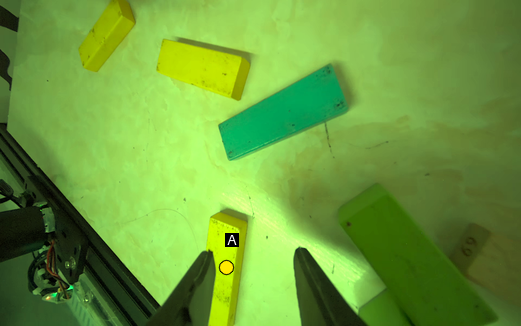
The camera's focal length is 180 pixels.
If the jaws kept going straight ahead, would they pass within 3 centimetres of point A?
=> No.
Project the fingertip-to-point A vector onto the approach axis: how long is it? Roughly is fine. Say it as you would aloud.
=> Three centimetres.
